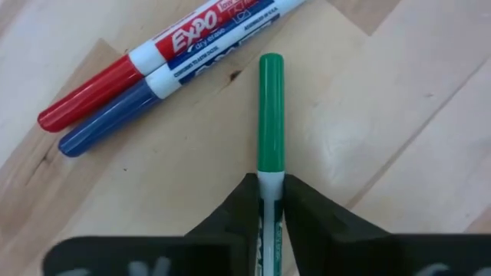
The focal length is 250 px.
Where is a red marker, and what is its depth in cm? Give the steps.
Location: (161, 49)
Opposite edges: (139, 46), (154, 69)
Size in the image = sqrt((154 - 139)^2 + (69 - 46)^2) = 27 px
Physical size ≈ 1.0 cm
Distance from the camera = focal length * physical size / size in the image = 250 * 1.0 / 27 = 9.3 cm
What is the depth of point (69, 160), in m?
0.11
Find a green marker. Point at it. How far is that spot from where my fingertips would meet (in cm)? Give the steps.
Where the fingertips would meet: pixel (270, 181), depth ≈ 10.9 cm
Green marker: pixel (271, 81), depth ≈ 9.6 cm
Ahead = object depth - fingertip depth = 9.6 - 10.9 = -1.3 cm
Right of the fingertips ≈ -0.1 cm
Down from the fingertips ≈ -4.1 cm
Total distance = sqrt(ahead^2 + right^2 + down^2) = sqrt((-1.3)^2 + (-0.1)^2 + (-4.1)^2) = 4.3 cm
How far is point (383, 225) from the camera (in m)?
0.11
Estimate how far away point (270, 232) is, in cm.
9.8
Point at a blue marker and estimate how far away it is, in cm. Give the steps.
Location: (154, 88)
Opposite edges: (172, 60), (187, 82)
Size in the image = sqrt((187 - 172)^2 + (82 - 60)^2) = 27 px
Physical size ≈ 1.0 cm
Distance from the camera = focal length * physical size / size in the image = 250 * 1.0 / 27 = 9.3 cm
